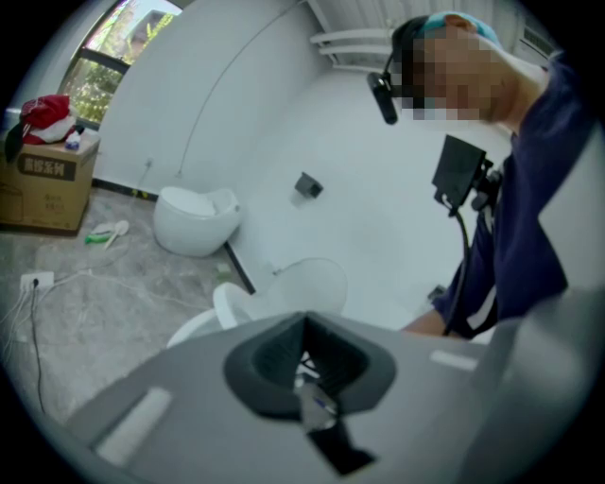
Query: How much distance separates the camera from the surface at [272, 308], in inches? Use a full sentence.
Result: Relative to the camera, the surface at [272, 308] sits at a depth of 25.4 inches.
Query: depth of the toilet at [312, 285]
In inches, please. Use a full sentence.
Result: The depth of the toilet at [312, 285] is 24.9 inches.
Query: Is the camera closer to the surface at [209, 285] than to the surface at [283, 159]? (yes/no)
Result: Yes
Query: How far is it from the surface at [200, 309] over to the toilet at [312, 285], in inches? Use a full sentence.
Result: A string stretched from the surface at [200, 309] to the toilet at [312, 285] would measure 31.3 inches.
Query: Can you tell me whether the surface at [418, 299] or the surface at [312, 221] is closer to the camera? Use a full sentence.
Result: For the surface at [418, 299] versus the surface at [312, 221], closer to the camera is the surface at [418, 299].
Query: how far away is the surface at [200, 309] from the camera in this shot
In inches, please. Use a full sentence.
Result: The camera depth at the surface at [200, 309] is 30.9 inches.
